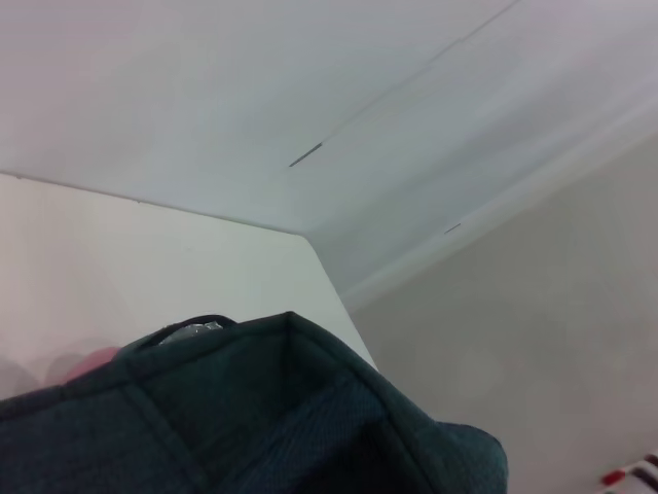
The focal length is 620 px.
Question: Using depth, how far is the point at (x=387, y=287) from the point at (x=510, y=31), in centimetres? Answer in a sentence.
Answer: The segment joining the point at (x=387, y=287) and the point at (x=510, y=31) has a length of 97.0 centimetres.

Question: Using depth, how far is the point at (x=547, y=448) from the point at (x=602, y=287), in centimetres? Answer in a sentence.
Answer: The segment joining the point at (x=547, y=448) and the point at (x=602, y=287) has a length of 39.7 centimetres.

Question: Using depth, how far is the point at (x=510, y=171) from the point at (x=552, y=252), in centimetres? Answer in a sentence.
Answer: The segment joining the point at (x=510, y=171) and the point at (x=552, y=252) has a length of 45.2 centimetres.

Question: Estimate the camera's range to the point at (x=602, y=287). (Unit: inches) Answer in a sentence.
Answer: Measured from the camera, the point at (x=602, y=287) is 56.7 inches away.

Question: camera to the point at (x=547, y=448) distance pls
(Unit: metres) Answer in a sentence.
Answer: The point at (x=547, y=448) lies at roughly 1.481 metres from the camera.

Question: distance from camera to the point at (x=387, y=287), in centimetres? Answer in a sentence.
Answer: In camera coordinates, the point at (x=387, y=287) has a depth of 153.6 centimetres.

